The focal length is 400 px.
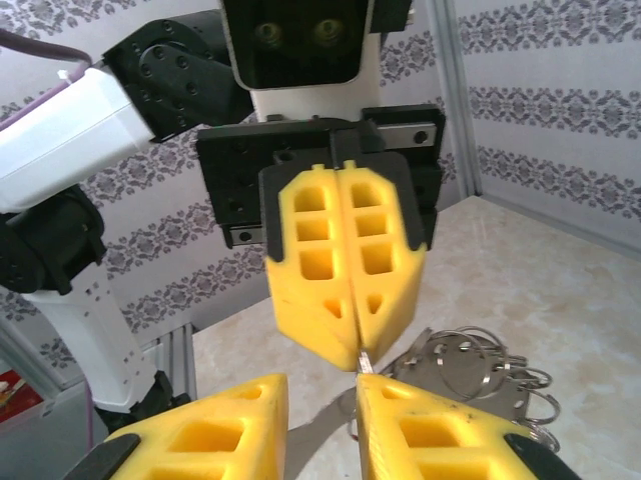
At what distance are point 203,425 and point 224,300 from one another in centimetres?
82.6

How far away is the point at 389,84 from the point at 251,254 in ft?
1.504

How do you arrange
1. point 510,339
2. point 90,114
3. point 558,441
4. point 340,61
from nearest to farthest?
1. point 340,61
2. point 90,114
3. point 558,441
4. point 510,339

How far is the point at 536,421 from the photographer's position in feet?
1.395

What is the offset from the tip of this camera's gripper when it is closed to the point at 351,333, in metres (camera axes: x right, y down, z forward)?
(0.008, -0.010, 0.018)

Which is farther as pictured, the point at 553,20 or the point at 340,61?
the point at 553,20

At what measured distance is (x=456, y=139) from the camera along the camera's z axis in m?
0.902

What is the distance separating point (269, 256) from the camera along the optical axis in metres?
0.122

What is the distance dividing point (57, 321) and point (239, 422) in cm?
42.8

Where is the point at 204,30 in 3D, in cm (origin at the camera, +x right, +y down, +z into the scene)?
(-6.6, -12.1, 22.1)

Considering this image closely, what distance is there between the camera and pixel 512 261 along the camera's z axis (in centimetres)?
68.5

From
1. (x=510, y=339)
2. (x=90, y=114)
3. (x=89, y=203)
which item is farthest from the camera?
(x=510, y=339)

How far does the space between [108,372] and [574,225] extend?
2.579 ft

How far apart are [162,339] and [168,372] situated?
0.119 metres

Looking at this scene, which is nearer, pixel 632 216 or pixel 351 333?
pixel 351 333

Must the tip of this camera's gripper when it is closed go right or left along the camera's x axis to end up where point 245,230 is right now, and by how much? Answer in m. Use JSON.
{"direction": "left", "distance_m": 0.036}

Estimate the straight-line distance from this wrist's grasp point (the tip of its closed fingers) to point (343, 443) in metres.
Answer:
0.464

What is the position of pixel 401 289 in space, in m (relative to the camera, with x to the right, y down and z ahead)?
(0.024, 0.013, 0.117)

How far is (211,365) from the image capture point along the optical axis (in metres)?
0.716

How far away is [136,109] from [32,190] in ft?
0.443

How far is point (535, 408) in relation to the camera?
0.458m

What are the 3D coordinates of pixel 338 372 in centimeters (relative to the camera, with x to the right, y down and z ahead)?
(2.6, 19.7, 60.4)

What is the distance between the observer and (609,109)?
57.7 centimetres

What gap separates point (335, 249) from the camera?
123 millimetres

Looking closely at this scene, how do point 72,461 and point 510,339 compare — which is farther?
point 72,461

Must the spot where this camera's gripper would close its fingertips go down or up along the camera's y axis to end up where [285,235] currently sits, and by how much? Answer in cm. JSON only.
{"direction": "up", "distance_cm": 3.8}

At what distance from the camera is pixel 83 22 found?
0.609m
